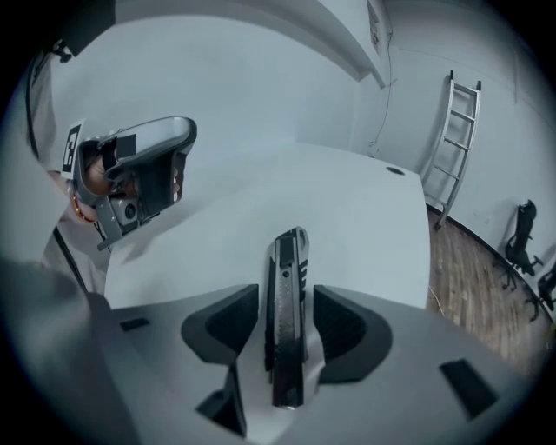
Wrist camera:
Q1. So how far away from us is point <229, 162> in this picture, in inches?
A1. about 16.1 in

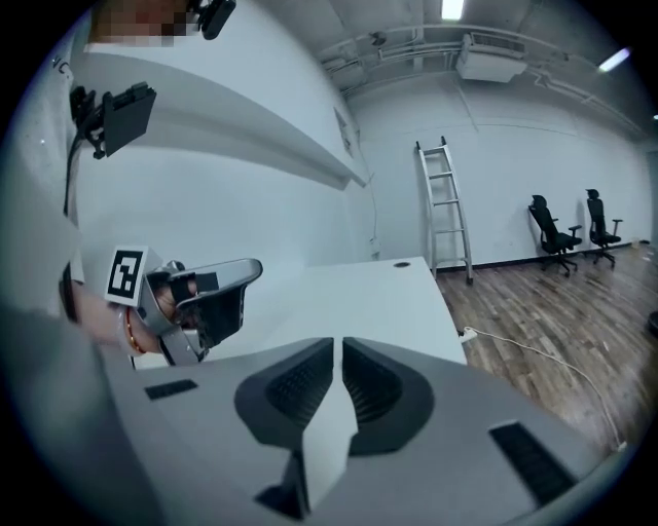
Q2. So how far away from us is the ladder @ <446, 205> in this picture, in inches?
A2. about 71.6 in

